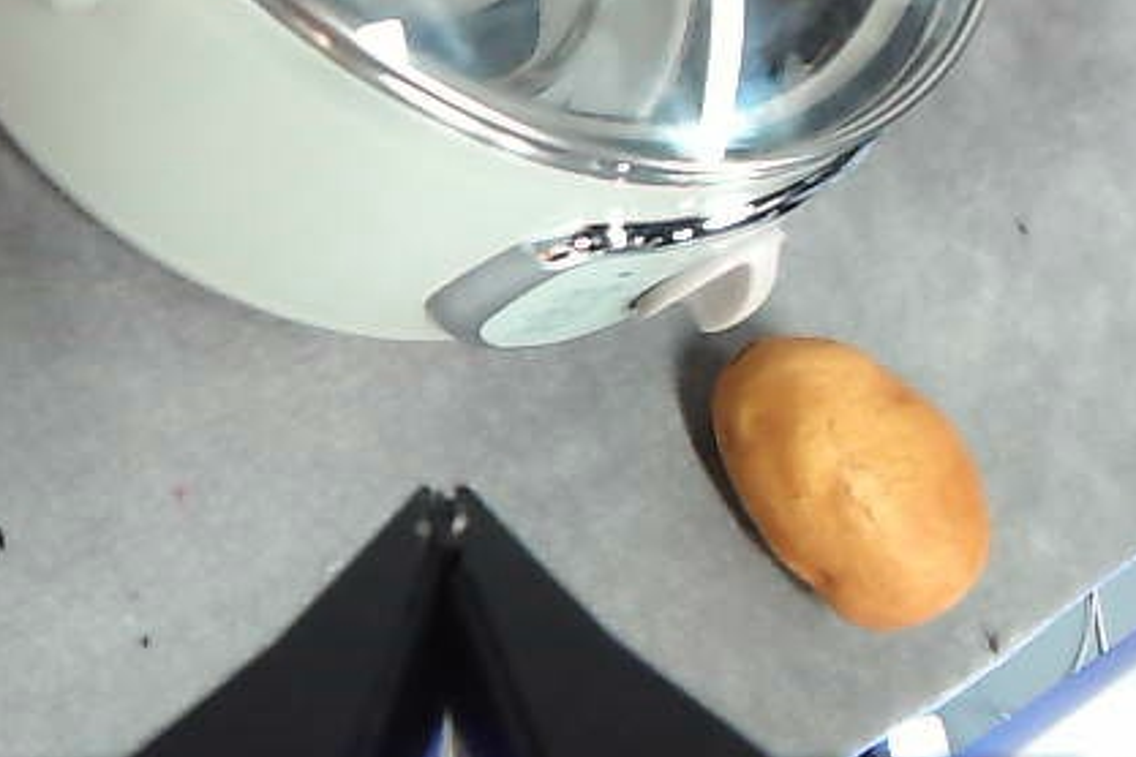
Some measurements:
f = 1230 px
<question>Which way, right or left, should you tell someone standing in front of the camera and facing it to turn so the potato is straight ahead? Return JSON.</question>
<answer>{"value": "left"}</answer>
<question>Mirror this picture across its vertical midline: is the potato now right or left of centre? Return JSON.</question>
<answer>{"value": "left"}</answer>
